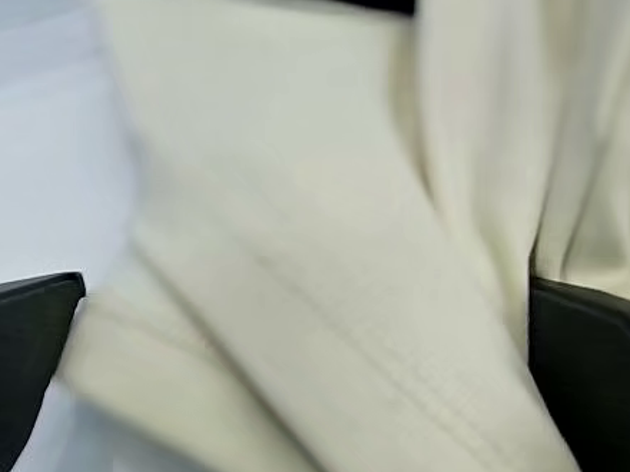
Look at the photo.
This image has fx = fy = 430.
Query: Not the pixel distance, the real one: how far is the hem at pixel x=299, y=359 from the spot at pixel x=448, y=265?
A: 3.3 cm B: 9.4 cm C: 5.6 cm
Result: A
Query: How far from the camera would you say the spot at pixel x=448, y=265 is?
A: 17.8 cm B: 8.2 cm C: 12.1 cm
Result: B
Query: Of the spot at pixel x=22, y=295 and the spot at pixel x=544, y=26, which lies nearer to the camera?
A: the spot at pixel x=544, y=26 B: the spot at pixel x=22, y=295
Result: B
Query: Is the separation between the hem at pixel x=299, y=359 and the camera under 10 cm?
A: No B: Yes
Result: B
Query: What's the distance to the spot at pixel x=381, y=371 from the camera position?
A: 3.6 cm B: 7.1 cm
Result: B
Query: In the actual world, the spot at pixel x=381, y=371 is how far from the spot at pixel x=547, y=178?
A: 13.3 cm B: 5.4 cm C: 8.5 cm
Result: B
